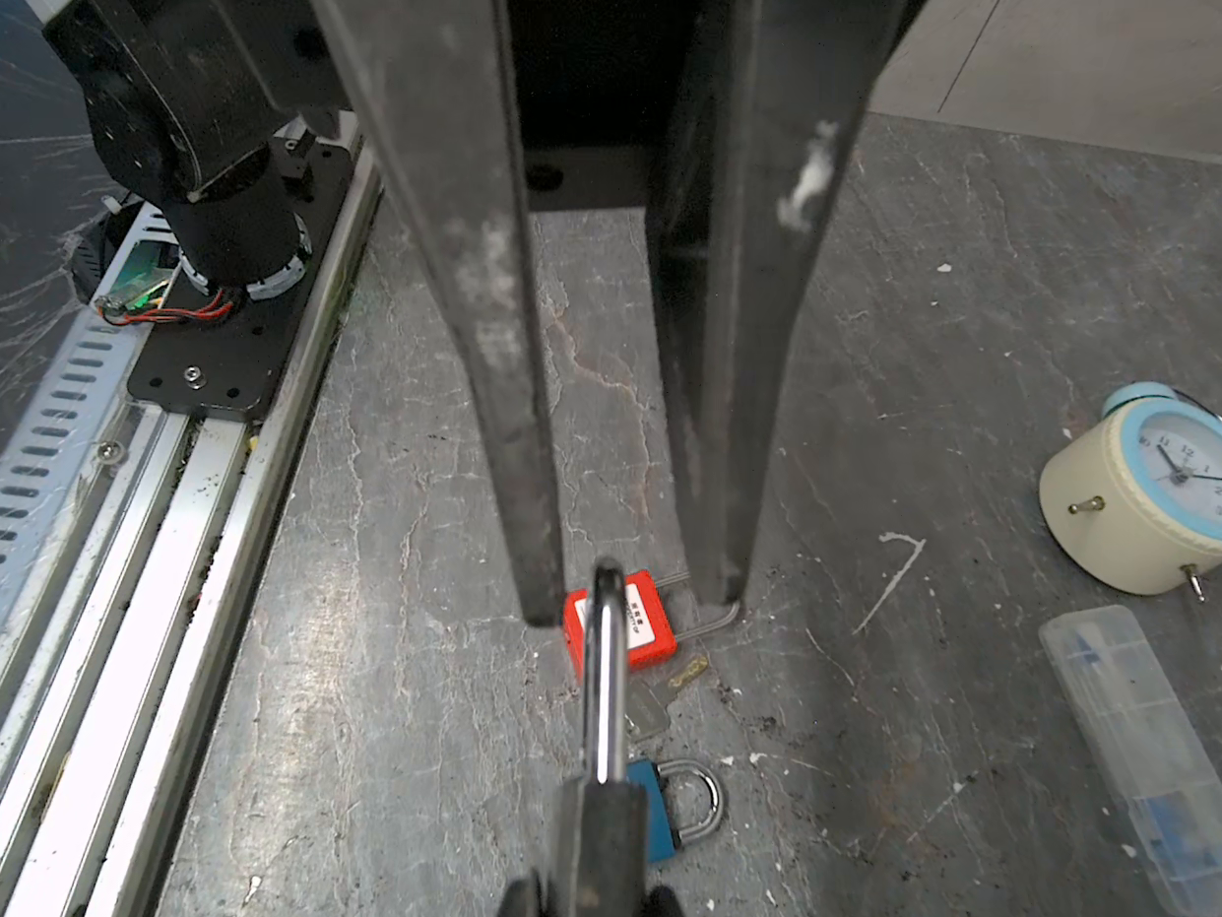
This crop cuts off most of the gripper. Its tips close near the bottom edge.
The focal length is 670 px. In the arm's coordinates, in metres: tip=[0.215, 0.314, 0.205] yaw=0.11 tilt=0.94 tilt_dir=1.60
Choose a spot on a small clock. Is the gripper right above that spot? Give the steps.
Small clock: pixel (1152, 492)
Going straight down, the gripper lands at: (580, 913)
Gap right in the image ≈ 0.285 m
Gap up in the image ≈ 0.159 m
Image right, in the arm's axes = (cos(yaw), sin(yaw)) = (cos(0.11), sin(0.11)) = (0.994, 0.110)
Image up, in the arm's axes = (-sin(yaw), cos(yaw)) = (-0.110, 0.994)
Move = gap right × image right + gap up × image up = 0.285 × (0.994, 0.110) + 0.159 × (-0.110, 0.994) = (0.266, 0.189) m
New position = tip + move = (0.215, 0.314) + (0.266, 0.189) = (0.481, 0.503) m
Length of the move = √(0.266² + 0.189²) = 0.326 m
Lined up (within 0.02 m)? 0.326 ≥ 0.02, so no
